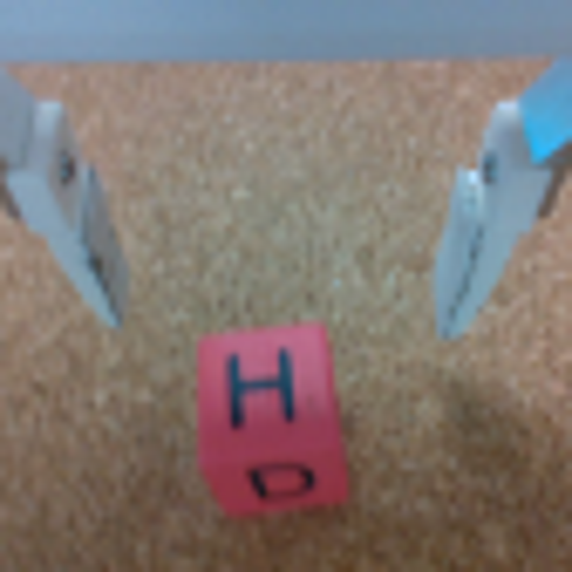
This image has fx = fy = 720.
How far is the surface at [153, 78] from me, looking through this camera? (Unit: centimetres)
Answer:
roughly 32.9cm
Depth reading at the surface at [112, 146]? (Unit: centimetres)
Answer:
roughly 30.4cm
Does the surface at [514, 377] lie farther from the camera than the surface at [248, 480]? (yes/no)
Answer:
yes
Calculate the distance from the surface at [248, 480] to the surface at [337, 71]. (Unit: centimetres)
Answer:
roughly 20.0cm
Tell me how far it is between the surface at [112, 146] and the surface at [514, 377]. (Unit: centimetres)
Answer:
roughly 18.8cm
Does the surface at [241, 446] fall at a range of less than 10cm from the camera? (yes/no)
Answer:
no
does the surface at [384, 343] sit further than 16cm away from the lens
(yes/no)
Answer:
yes
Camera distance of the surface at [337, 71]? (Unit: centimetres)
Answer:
roughly 31.6cm
